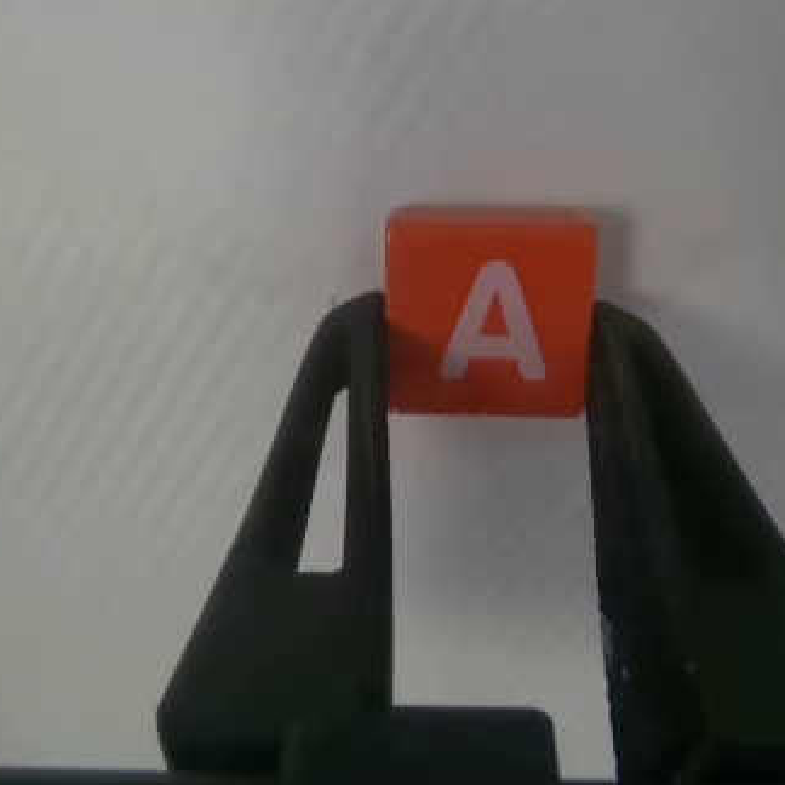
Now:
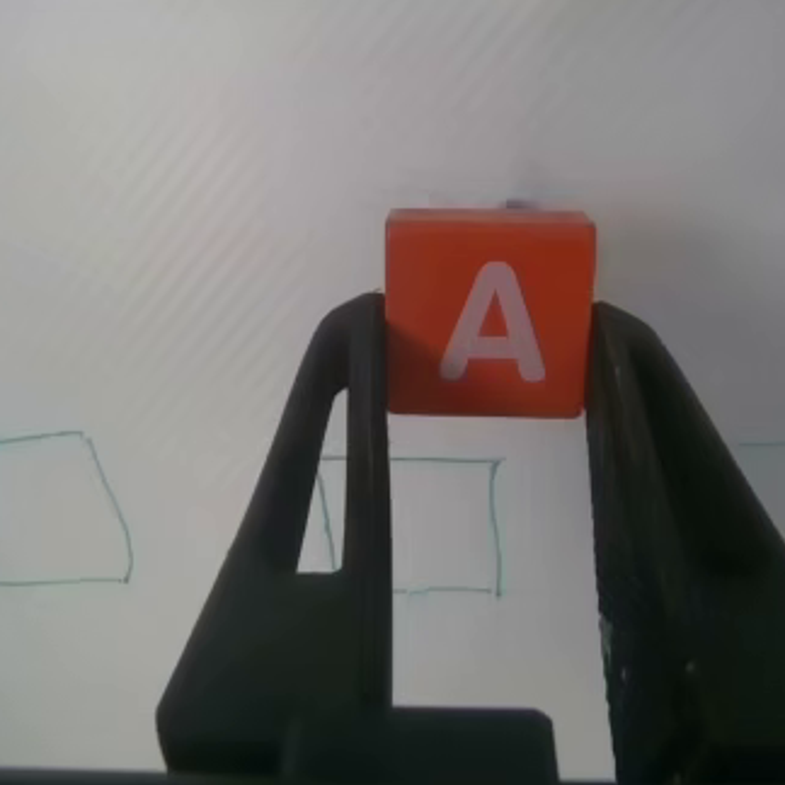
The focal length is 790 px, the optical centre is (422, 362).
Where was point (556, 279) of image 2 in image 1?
moved
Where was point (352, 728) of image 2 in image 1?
on the gripper
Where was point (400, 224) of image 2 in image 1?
moved
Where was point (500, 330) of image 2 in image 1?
moved
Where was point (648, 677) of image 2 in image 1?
on the gripper
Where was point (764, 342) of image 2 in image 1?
hidden
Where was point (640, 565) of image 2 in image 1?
on the gripper
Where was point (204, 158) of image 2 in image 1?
out of view
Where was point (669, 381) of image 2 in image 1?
on the gripper
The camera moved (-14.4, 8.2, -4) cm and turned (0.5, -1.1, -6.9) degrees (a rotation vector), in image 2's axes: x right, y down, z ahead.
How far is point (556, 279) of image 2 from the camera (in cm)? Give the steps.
Match in image 1: it moved, so can't triangulate
Depth by eye: about 11.2 cm
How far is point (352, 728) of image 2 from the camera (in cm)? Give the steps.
Match in image 1: it moves with the camera, so can't triangulate
Depth by eye: about 6.1 cm
